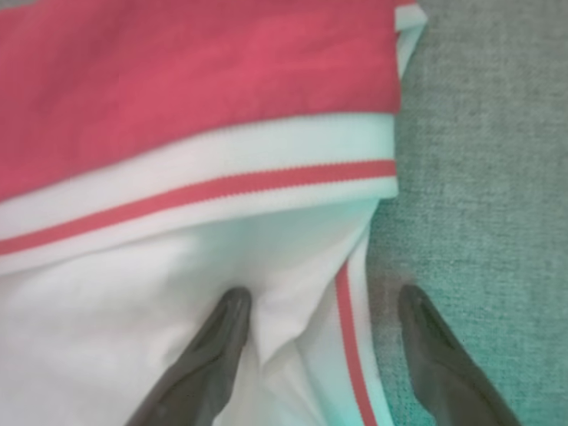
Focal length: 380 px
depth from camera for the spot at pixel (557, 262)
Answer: 9.0 cm
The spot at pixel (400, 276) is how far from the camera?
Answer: 9.5 cm
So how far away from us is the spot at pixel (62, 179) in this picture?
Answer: 9.4 cm
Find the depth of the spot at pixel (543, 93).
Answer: 9.1 cm
